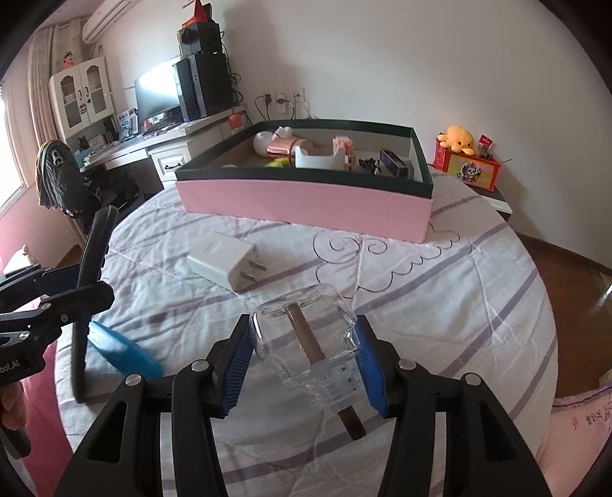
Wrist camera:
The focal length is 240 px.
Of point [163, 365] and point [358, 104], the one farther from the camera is point [358, 104].
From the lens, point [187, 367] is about 7.2 centimetres away.
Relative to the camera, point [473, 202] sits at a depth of 23.7 centimetres.
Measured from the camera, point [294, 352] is 9.9 centimetres away.
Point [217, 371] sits 7.4 centimetres from the camera.
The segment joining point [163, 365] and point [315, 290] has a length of 11.7 centimetres.
